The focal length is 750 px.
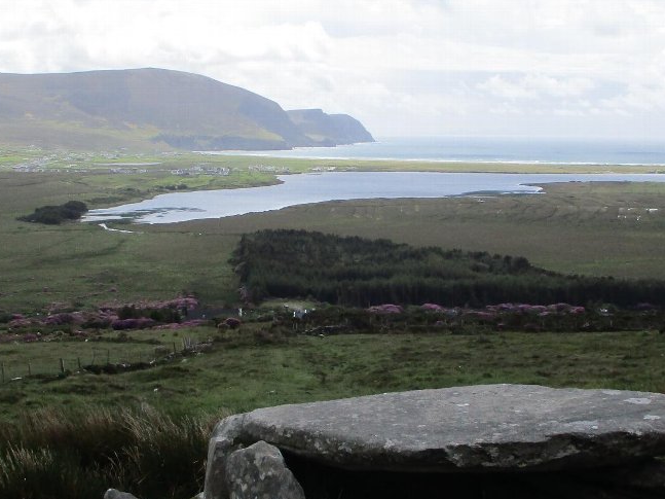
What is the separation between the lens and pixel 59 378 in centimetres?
1899

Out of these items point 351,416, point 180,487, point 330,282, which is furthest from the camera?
point 330,282

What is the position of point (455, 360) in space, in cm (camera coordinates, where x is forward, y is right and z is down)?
(2010, 334, 300)

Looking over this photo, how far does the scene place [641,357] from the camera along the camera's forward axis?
65.6 feet

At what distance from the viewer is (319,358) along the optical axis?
839 inches

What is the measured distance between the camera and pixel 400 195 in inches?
2999

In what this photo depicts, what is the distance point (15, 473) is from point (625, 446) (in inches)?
231

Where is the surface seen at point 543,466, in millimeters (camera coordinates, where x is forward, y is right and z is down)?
(5873, 1677, 1725)

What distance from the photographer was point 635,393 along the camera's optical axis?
727cm

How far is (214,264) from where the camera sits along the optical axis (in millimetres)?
44419

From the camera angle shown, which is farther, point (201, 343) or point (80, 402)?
point (201, 343)

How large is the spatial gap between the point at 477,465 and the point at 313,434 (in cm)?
150

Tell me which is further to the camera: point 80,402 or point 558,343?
point 558,343

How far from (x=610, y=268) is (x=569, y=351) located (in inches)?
867

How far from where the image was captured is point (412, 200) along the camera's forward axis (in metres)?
71.6

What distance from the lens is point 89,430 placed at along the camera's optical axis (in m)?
9.51

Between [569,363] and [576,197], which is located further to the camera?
[576,197]

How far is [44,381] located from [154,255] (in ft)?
93.2

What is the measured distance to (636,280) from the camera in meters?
37.1

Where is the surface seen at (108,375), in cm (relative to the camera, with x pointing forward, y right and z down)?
(1941, -566, 319)

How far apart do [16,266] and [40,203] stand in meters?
30.5

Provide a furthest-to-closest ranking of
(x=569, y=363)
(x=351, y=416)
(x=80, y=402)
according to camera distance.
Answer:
(x=569, y=363) > (x=80, y=402) > (x=351, y=416)

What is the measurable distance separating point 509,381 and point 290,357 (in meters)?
6.89
